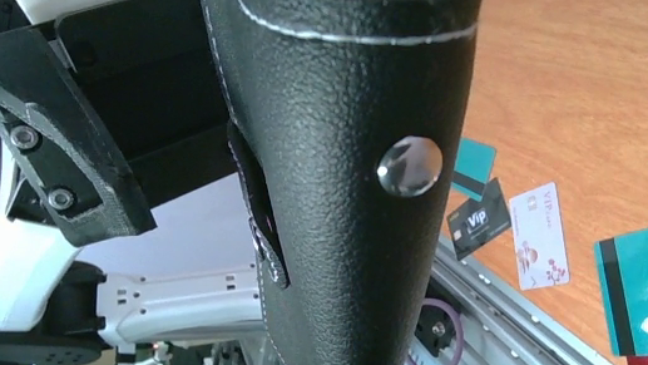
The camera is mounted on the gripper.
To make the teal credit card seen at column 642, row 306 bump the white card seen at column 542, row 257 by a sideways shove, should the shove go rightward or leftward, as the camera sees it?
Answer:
leftward
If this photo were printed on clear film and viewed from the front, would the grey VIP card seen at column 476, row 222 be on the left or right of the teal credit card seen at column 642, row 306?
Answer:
left
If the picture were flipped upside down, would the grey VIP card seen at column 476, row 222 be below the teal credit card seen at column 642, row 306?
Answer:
yes
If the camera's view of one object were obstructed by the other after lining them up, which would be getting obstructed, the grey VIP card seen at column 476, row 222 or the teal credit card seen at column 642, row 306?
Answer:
the grey VIP card
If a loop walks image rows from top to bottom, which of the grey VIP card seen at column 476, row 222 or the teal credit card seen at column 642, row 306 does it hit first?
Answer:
the grey VIP card
